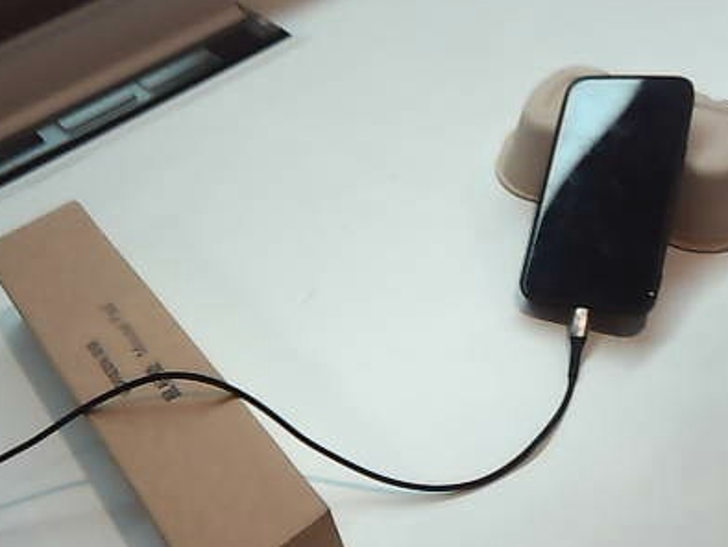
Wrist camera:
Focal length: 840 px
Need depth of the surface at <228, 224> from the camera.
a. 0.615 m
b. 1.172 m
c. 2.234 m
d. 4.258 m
a.
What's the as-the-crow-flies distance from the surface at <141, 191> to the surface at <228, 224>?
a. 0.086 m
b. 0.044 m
a.
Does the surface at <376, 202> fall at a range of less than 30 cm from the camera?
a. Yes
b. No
b.
